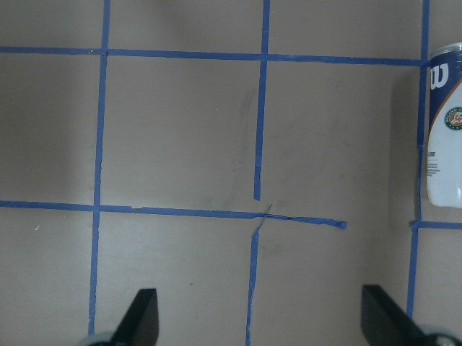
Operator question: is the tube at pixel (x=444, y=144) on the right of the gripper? yep
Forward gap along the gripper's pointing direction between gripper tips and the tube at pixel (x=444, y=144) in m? 0.291 m
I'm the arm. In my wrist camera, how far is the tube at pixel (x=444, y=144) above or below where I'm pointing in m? up 0.067 m
